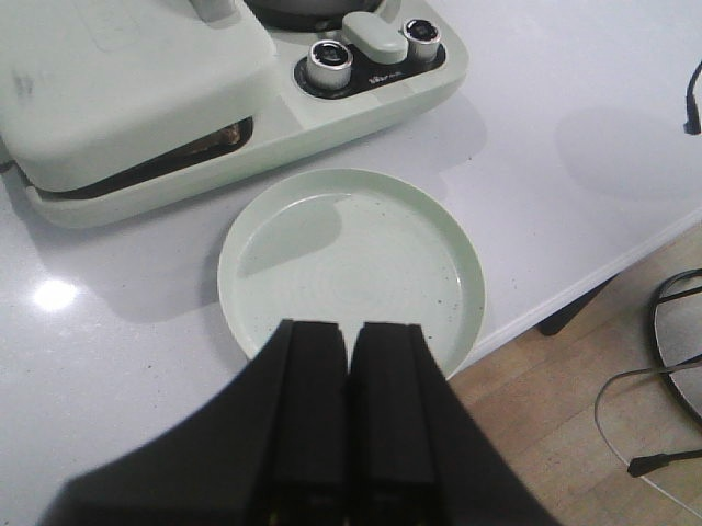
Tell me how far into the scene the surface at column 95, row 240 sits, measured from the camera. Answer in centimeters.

Maybe 38 cm.

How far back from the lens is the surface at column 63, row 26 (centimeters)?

The depth is 33 cm.

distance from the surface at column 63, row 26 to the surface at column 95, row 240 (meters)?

I'd say 0.14 m.

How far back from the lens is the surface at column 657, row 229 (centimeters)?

46 cm.

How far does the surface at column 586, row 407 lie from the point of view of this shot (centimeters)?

It's about 122 cm away.

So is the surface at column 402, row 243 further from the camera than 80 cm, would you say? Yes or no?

no

